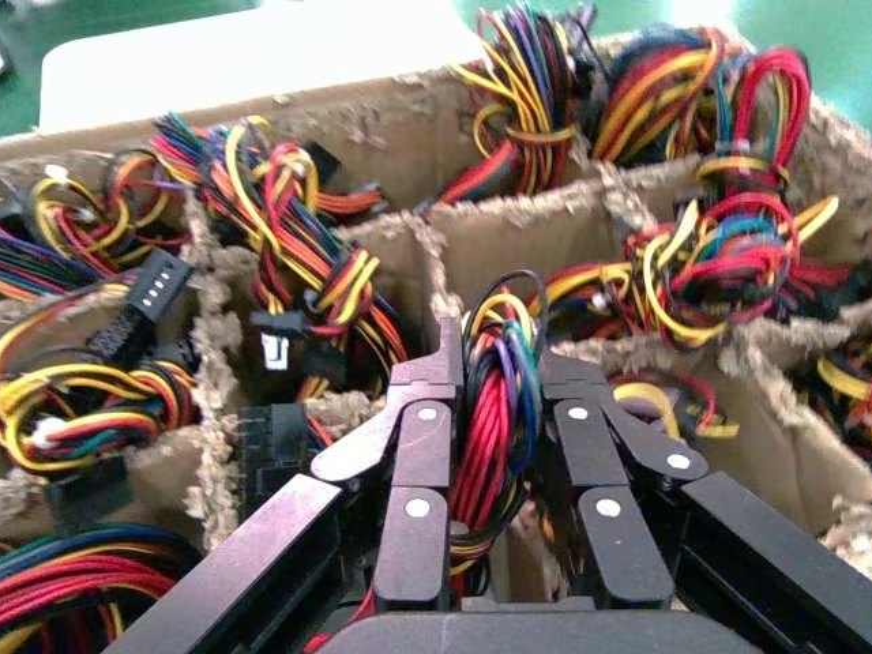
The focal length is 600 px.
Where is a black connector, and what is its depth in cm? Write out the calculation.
Position in the image: (90, 493)
Opposite edges: (80, 471), (101, 518)
Size in the image = sqrt((101 - 80)**2 + (518 - 471)**2) = 51 px
Physical size ~ 1.7 cm
Distance from the camera = focal length * physical size / size in the image = 600 * 1.7 / 51 = 20.0 cm
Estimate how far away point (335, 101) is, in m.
0.273
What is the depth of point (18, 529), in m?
0.190
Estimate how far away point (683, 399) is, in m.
0.216
